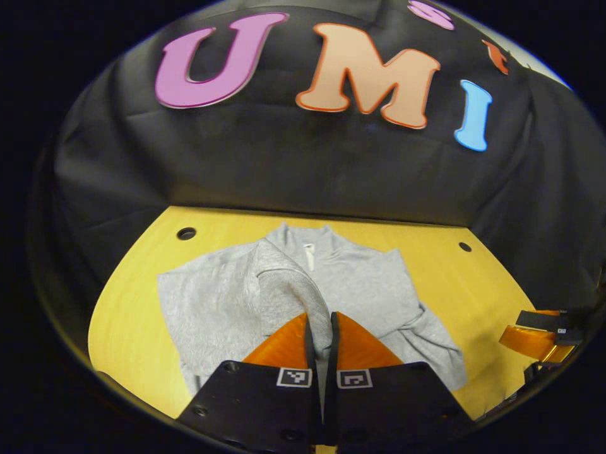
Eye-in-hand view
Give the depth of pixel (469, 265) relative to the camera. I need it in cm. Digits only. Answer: 40.3
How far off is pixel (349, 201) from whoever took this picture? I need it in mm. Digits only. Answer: 464
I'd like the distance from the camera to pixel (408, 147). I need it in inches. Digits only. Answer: 14.1
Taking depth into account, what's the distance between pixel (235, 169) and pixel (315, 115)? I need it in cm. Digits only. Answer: 22.1
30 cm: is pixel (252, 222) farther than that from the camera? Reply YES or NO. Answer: YES.
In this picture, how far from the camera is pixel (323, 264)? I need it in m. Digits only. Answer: 0.363
